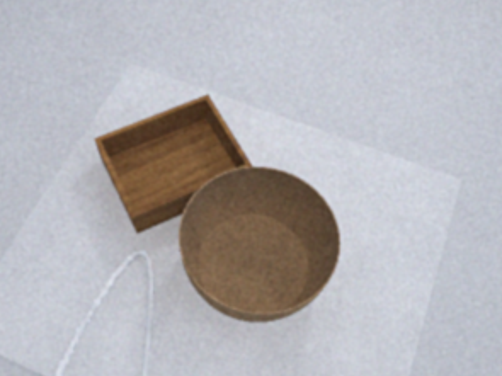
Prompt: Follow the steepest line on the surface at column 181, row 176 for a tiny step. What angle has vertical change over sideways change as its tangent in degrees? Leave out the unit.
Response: 0

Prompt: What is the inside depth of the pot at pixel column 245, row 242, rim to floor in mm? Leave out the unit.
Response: 57

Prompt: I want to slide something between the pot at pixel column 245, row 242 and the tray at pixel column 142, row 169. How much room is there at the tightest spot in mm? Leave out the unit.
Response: 11

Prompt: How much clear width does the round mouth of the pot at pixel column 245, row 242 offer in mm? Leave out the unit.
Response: 118

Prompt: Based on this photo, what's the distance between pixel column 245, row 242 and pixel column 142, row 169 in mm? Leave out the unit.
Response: 119

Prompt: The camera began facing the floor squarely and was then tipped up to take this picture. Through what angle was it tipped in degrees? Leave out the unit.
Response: 30

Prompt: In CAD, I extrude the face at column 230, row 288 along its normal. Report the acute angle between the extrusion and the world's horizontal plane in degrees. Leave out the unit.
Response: 90

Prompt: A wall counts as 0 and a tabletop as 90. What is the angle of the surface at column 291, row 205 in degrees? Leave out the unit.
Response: 15

